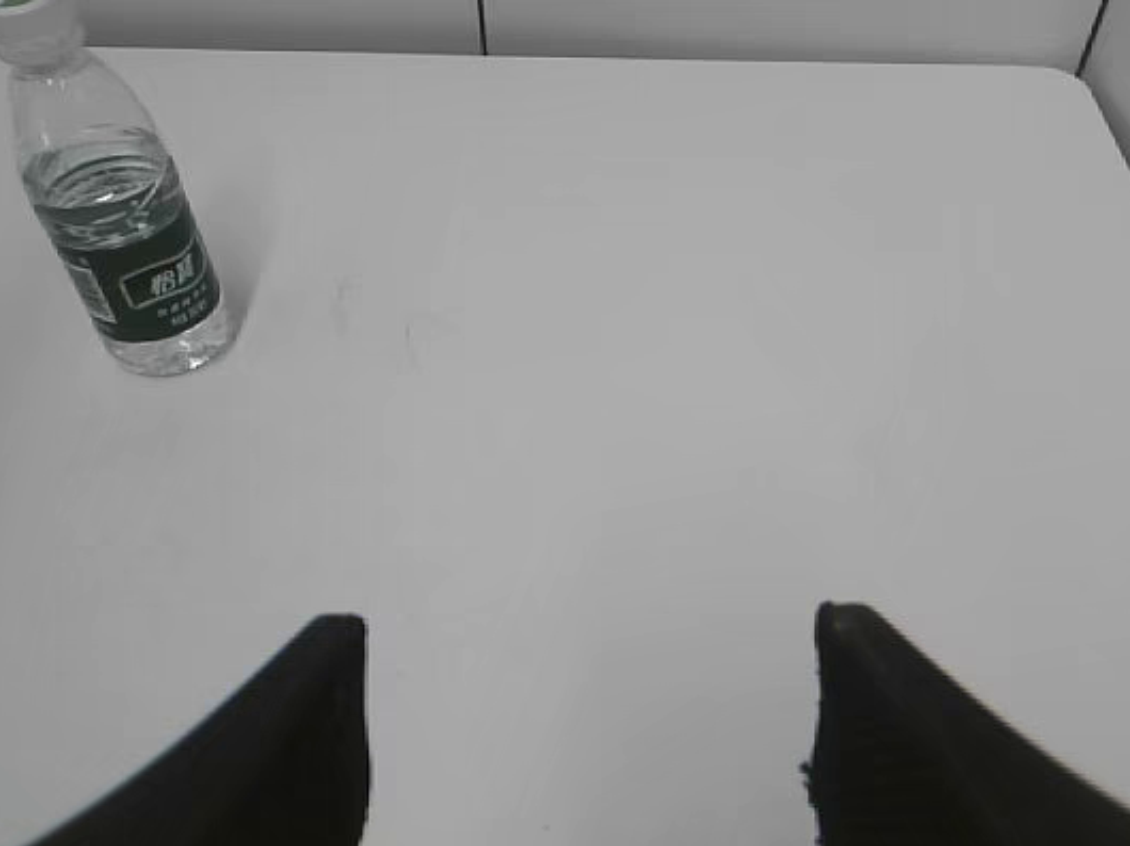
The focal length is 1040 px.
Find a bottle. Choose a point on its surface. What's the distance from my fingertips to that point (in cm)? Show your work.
Where the fingertips would meet: pixel (595, 691), depth ≈ 12.1 cm
Bottle: pixel (101, 180), depth ≈ 40.5 cm
Forward = object depth − fingertip depth = 40.5 − 12.1 = 28.4 cm
Right of the fingertips ≈ -19.3 cm
Down from the fingertips ≈ -13.8 cm
Total distance = √(forward² + right² + down²) = √(28.4² + (-19.3)² + (-13.8)²) = 37.0 cm
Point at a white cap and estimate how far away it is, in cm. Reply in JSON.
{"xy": [30, 30], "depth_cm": 37.4}
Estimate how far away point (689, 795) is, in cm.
35.9
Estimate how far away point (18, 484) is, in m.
0.447
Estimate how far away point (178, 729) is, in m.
0.374
